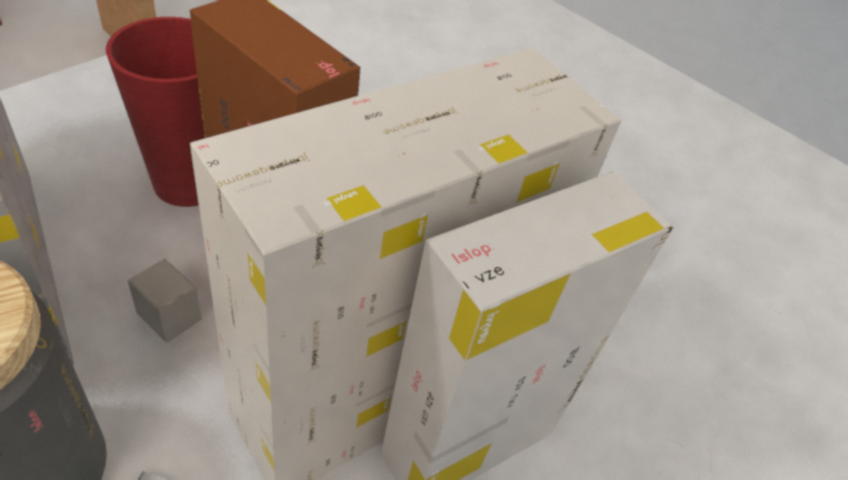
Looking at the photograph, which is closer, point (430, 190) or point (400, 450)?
point (430, 190)

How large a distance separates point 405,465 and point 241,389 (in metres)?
0.092

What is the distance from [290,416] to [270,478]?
2.57 inches

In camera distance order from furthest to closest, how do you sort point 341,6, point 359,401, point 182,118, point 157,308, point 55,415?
point 341,6 > point 182,118 > point 157,308 > point 359,401 > point 55,415

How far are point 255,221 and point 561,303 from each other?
12.0 centimetres

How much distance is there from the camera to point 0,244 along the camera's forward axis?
1.014ft

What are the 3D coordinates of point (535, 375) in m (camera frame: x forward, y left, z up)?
(0.309, -0.050, -0.061)

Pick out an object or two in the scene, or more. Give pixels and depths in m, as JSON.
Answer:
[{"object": "block", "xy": [165, 300], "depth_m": 0.388}]

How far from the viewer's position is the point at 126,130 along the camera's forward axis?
1.730ft

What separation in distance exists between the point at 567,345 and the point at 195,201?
294 millimetres

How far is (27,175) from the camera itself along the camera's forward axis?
1.515 ft

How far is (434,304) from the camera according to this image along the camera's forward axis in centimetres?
26.0

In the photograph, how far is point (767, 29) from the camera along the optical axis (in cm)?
228.1

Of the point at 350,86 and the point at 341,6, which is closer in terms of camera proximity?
the point at 350,86

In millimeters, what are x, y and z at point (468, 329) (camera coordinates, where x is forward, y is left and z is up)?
(243, -16, -32)

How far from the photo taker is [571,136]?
0.273 metres

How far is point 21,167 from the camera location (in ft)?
1.424

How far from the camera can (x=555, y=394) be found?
348mm
